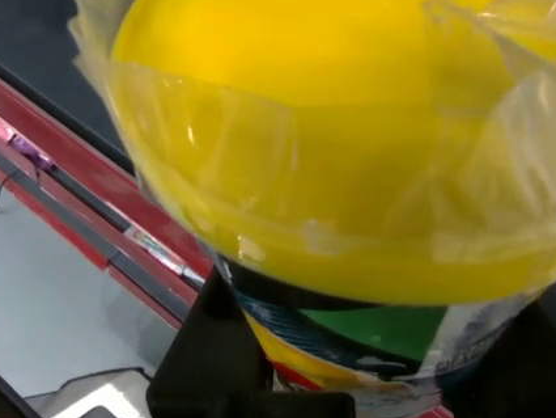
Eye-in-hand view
Give the depth of the surface at column 76, row 84 relative to the camera. Measure in inches. Return JSON.
=> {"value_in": 14.7}
What is the distance between the camera and the surface at column 89, row 169, in inches? Return JSON.
=> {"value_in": 13.8}
Which one is closer to the lens, the surface at column 52, row 68 or the surface at column 11, row 267, in this image? Return JSON.
=> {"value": "surface at column 52, row 68"}
i need the depth for the surface at column 17, row 334
Measure in inches. Return JSON.
=> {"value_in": 46.5}
Give me the depth of the surface at column 12, row 264. Measure in inches. Return JSON.
=> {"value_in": 49.6}
